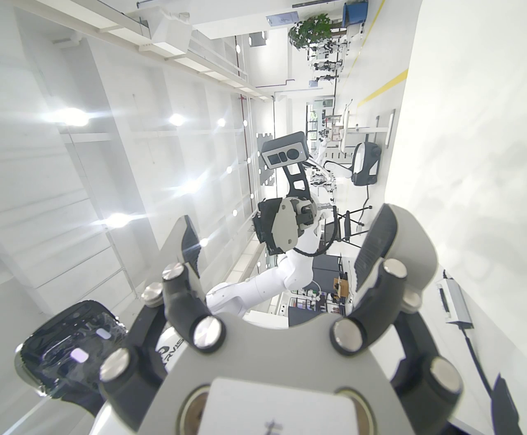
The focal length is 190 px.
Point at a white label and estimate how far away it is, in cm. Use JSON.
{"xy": [239, 407], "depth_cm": 4.9}
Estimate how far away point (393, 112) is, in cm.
233.2
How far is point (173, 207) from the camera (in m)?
4.634
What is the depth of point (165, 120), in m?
4.326
